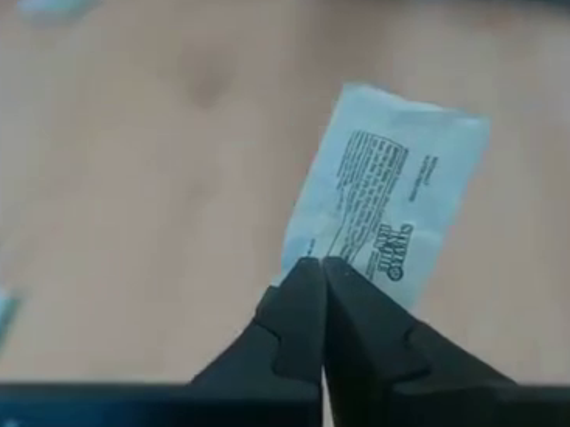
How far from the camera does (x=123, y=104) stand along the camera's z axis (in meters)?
0.34

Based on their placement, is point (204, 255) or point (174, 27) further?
point (174, 27)

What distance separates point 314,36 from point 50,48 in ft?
0.67

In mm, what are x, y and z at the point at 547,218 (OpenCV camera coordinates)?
(181, 3, 354)

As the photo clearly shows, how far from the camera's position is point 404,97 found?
1.288ft

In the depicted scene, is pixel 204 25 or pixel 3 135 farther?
pixel 204 25

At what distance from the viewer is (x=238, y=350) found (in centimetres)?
6.4

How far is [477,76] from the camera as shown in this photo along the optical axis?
422 mm

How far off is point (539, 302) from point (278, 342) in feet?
0.98

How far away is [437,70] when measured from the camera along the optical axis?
41.6 centimetres

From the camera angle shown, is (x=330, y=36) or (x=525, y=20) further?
(x=525, y=20)

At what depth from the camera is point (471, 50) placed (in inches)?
17.24

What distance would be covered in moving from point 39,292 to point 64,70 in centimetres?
16.7

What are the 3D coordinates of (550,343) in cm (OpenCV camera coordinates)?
(15.7, 7.7, 30.3)

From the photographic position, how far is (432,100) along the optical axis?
39.7cm

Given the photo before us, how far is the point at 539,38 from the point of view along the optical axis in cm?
46.6

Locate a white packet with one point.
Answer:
(389, 193)

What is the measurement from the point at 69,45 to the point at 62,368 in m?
0.23
